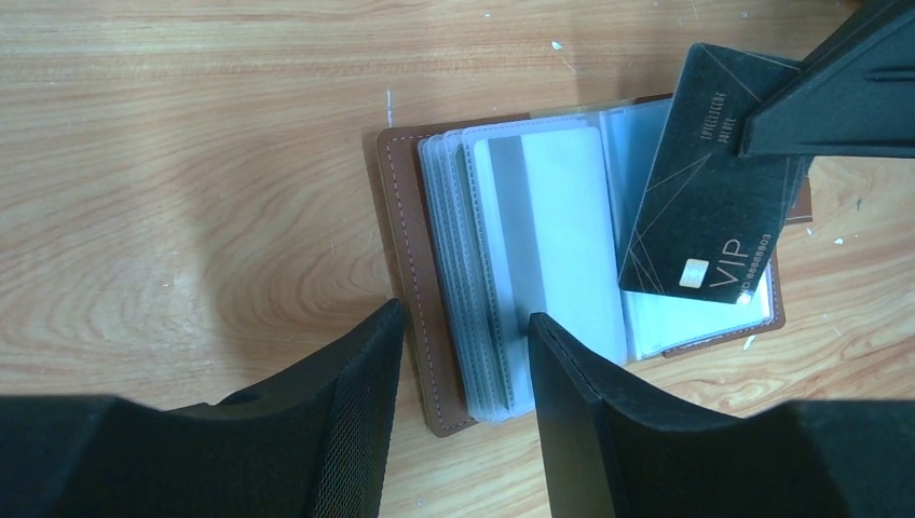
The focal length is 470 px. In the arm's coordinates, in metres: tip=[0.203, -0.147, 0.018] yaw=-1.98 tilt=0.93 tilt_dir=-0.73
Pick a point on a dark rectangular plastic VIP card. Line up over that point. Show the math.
Dark rectangular plastic VIP card: at (707, 232)
Going straight down, the gripper lands at: (463, 321)
Error right in the picture ≈ 0.086 m
Error up in the picture ≈ 0.031 m
Picture right, in the arm's axes = (cos(yaw), sin(yaw)) = (cos(-1.98), sin(-1.98)) = (-0.398, -0.917)
Picture up, in the arm's axes = (-sin(yaw), cos(yaw)) = (0.917, -0.398)
Move = error right * picture right + error up * picture up = 0.086 * (-0.398, -0.917) + 0.031 * (0.917, -0.398) = (-0.006, -0.091) m
Target = tip + move = (0.203, -0.147) + (-0.006, -0.091) = (0.197, -0.238) m
Length of the move = sqrt((-0.006)^2 + (-0.091)^2) = 0.091 m
Lined up to begin with (within 0.02 m)? 0.091 >= 0.02, so no
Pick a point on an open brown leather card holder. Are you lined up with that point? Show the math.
Open brown leather card holder: at (408, 248)
Going straight down, the gripper lands at: (463, 321)
Error right in the picture ≈ -0.018 m
Error up in the picture ≈ 0.023 m
Picture right, in the arm's axes = (cos(yaw), sin(yaw)) = (cos(-1.98), sin(-1.98)) = (-0.398, -0.917)
Picture up, in the arm's axes = (-sin(yaw), cos(yaw)) = (0.917, -0.398)
Move = error right * picture right + error up * picture up = -0.018 * (-0.398, -0.917) + 0.023 * (0.917, -0.398) = (0.028, 0.007) m
Target = tip + move = (0.203, -0.147) + (0.028, 0.007) = (0.231, -0.140) m
Length of the move = sqrt(0.028^2 + 0.007^2) = 0.029 m
Lined up (within 0.02 m)? 0.029 >= 0.02, so no
